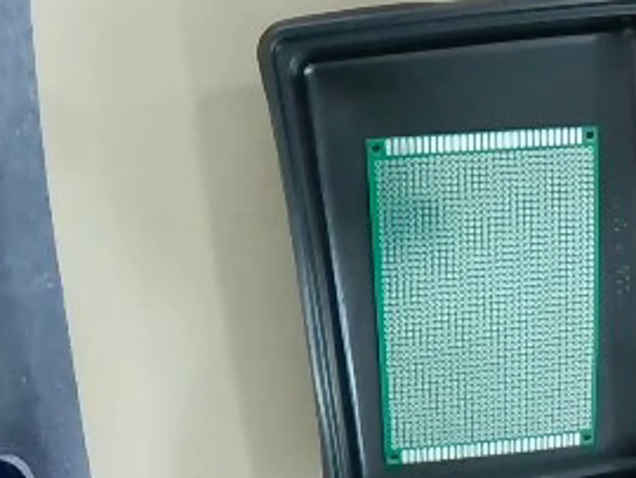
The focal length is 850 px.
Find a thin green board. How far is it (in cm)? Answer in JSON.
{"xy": [481, 215], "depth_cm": 28.4}
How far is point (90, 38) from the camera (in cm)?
26.9
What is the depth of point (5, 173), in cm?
112.6
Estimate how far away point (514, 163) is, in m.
0.279
